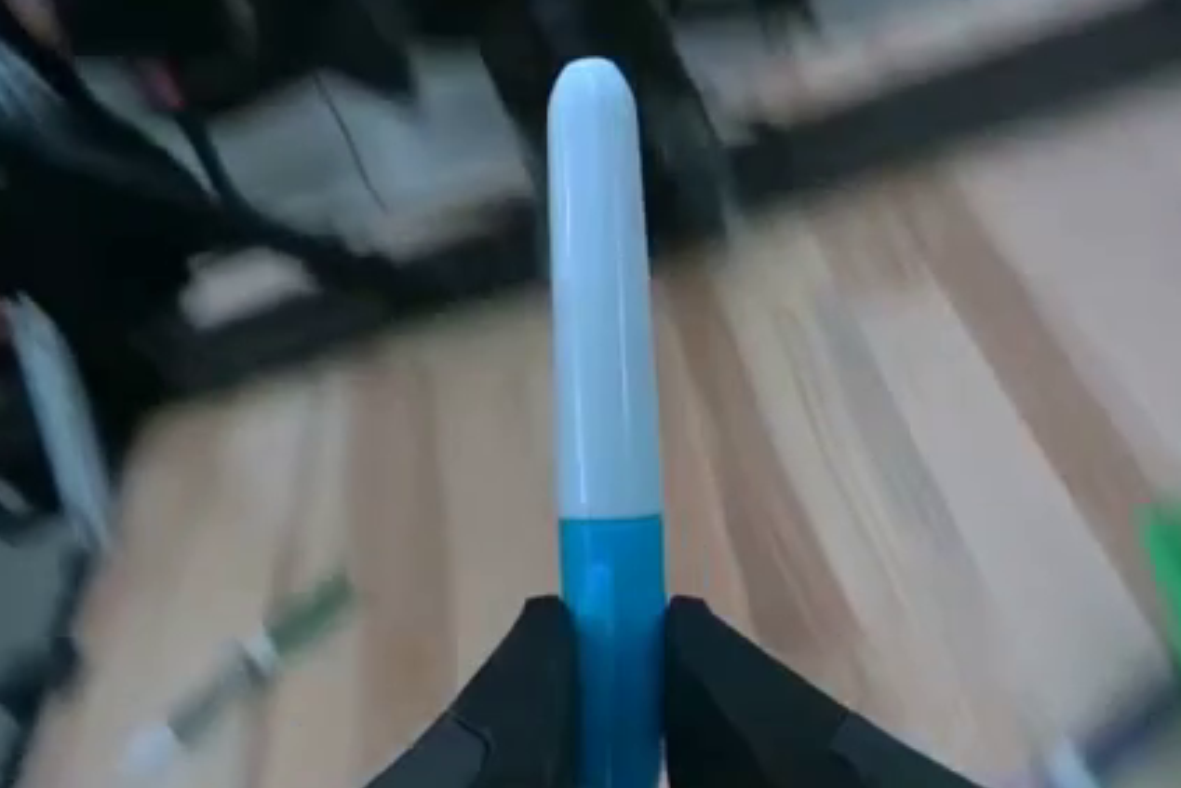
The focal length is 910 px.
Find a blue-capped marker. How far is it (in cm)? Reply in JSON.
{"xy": [610, 431], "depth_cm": 10.1}
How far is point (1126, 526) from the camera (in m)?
0.335
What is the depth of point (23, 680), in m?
0.480
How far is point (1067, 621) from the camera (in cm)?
32.0
